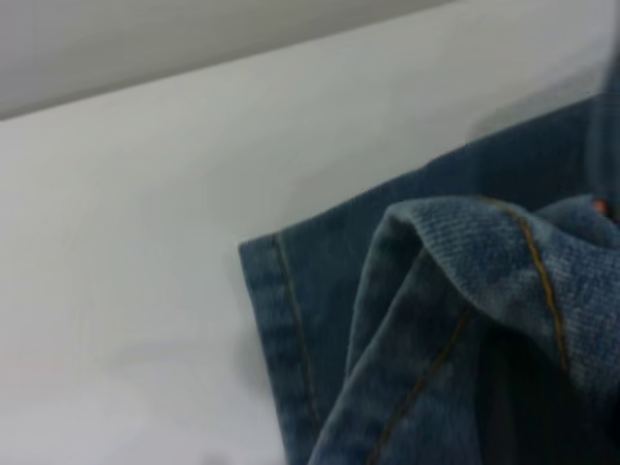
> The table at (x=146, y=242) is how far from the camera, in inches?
10.2 inches.
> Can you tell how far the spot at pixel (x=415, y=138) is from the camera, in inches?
10.6 inches.
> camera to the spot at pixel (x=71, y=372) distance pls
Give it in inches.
9.6 inches.
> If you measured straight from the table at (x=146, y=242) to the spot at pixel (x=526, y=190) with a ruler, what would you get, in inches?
6.5 inches.
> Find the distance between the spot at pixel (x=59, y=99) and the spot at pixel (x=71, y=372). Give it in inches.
5.6 inches.
